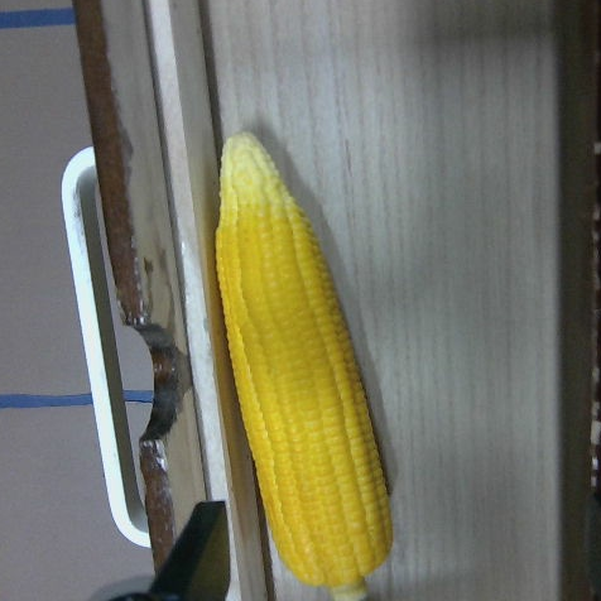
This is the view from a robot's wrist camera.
Q1. Where do I need to move, side to side and up and down, to be pointing at the corn at [297, 426], in mm?
A1. You'd go 30 millimetres left and 19 millimetres up.

Q2. How far is it, along the gripper's heading, from the fingertips to the corn at [297, 426], in mm?
A2. 14 millimetres ahead.

